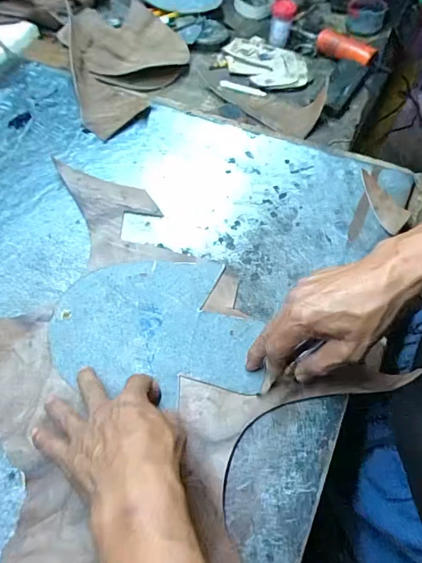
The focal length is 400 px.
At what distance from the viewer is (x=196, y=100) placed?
0.661 meters

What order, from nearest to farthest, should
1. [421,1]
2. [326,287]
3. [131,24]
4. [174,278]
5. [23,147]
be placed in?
[326,287]
[174,278]
[23,147]
[131,24]
[421,1]

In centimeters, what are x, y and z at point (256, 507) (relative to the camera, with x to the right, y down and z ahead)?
(3.8, 19.1, 34.2)

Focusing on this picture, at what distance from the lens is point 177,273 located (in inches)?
18.02

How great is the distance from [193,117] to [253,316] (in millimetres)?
341

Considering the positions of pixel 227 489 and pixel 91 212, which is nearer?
pixel 227 489

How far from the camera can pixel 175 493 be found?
232 millimetres

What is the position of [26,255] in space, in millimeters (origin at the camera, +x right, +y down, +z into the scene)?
(-214, -30, 468)

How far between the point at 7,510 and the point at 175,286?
25.3 cm

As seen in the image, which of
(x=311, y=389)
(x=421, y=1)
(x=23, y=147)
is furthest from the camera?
(x=421, y=1)

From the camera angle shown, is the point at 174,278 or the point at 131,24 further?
the point at 131,24

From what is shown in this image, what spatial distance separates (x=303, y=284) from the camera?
1.151 feet

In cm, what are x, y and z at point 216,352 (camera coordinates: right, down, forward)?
(0.6, 7.2, 41.1)

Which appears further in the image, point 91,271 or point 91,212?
point 91,212

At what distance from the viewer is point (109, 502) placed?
0.230 metres

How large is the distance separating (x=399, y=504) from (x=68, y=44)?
815mm

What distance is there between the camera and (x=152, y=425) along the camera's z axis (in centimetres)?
28.2

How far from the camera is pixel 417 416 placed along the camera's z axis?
39.8 centimetres

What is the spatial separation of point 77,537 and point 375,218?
0.455 m

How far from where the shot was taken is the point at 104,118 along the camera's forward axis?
598 millimetres

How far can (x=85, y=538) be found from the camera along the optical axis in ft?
1.052

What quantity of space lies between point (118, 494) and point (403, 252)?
262mm

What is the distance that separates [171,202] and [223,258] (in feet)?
0.346
